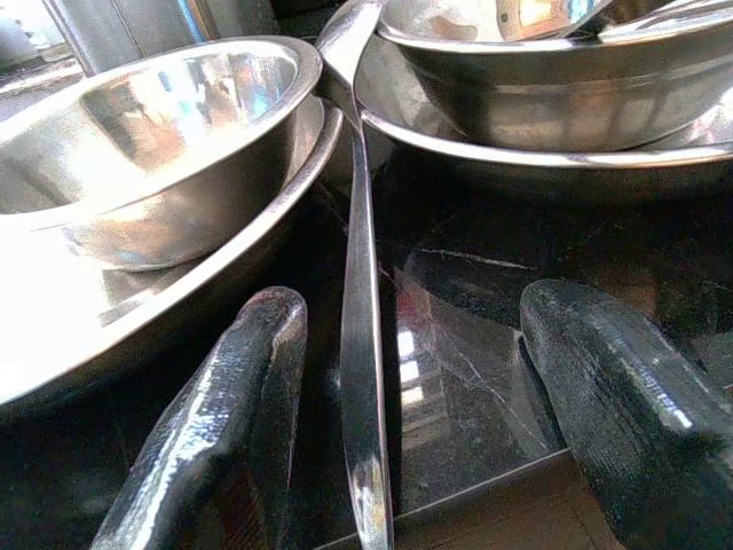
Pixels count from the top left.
### How much distance separates the camera from the spot at (96,97), in m?
approx. 0.18 m

### Work out how far the spot at (411,415) is from the camera's viewpoint. Give it in m.
approx. 0.10 m

### the depth at the spot at (63,391), in m?
approx. 0.11 m

